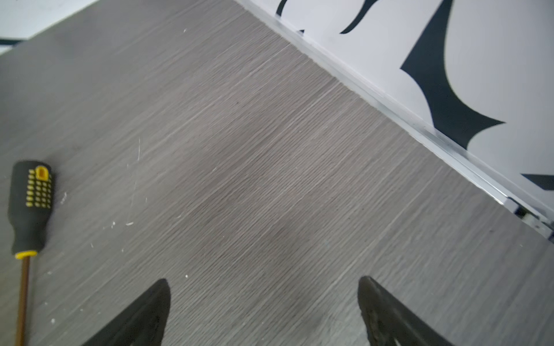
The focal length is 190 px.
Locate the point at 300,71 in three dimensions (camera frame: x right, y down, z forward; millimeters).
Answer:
(41, -123, 251)

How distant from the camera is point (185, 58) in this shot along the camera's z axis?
28.1cm

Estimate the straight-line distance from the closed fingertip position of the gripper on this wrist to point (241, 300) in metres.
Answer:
0.089

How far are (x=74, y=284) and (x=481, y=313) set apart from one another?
0.347 meters

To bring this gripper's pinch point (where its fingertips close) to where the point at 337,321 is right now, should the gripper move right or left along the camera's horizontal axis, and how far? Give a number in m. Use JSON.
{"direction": "right", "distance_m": 0.056}

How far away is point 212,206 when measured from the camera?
0.197 m

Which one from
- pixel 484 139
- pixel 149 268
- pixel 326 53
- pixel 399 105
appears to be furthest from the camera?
pixel 326 53

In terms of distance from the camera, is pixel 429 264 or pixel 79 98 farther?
pixel 79 98

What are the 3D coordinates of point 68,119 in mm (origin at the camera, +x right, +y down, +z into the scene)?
(-269, -67, 260)

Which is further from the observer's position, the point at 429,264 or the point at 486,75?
the point at 486,75

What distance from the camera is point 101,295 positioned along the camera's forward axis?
0.178 m

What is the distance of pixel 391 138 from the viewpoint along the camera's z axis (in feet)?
0.672

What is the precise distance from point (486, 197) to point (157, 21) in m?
0.479

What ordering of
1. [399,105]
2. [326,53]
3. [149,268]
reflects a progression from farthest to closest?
[326,53] → [399,105] → [149,268]

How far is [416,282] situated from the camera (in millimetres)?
157

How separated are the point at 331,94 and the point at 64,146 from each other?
0.339 meters

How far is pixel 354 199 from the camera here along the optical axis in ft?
0.607

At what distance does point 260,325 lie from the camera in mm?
157

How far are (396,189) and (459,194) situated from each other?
55mm

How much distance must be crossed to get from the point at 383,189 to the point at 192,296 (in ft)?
0.648

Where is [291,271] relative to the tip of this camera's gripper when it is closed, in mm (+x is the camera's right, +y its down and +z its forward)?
(21, 30, 74)

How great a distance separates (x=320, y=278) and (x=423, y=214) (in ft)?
0.355

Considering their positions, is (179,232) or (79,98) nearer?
(179,232)

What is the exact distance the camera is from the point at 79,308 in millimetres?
176

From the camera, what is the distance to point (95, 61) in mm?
299

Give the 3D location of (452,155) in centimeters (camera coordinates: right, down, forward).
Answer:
(21.0, -1.8, 22.1)

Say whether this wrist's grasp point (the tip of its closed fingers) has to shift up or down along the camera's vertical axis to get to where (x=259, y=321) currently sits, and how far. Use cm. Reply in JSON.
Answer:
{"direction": "down", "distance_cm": 6.4}
